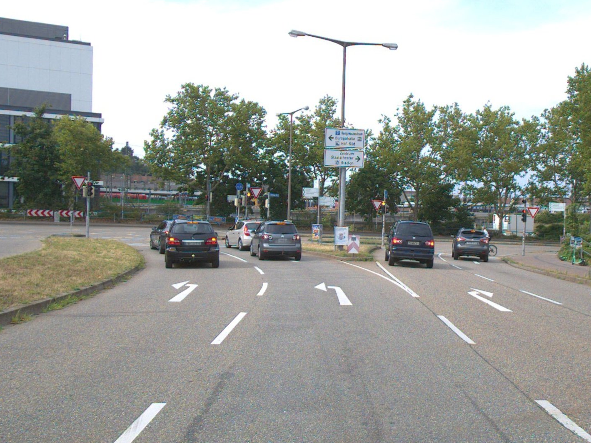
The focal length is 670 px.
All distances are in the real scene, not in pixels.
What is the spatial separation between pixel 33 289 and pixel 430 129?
207 ft

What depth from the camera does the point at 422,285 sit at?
17.2 meters

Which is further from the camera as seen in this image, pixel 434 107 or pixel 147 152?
pixel 434 107

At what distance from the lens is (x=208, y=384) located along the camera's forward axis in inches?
251

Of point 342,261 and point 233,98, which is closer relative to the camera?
point 342,261

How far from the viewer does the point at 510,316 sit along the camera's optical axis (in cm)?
1172

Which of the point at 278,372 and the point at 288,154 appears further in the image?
the point at 288,154

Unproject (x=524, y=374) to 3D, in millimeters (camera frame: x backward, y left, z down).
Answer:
(-7043, -2445, 1563)

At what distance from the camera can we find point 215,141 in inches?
2635

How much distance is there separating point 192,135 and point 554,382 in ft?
195

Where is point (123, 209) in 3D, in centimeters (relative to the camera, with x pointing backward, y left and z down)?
(-6343, 1583, -104)

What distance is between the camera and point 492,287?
58.4ft

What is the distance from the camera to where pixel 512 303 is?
13807 mm

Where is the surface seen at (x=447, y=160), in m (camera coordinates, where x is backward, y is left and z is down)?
(-71.33, -16.34, -6.25)

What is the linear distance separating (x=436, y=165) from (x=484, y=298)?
5916cm

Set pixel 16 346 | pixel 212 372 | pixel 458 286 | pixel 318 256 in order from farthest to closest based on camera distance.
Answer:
1. pixel 318 256
2. pixel 458 286
3. pixel 16 346
4. pixel 212 372

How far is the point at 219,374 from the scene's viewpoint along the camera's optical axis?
21.9ft

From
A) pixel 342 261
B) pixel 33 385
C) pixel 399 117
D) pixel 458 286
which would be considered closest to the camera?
pixel 33 385

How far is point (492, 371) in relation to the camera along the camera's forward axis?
712 cm

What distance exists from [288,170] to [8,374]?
62.2 m

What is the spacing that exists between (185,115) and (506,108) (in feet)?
123

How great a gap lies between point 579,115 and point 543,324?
53.8 metres

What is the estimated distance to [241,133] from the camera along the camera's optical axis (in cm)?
6386
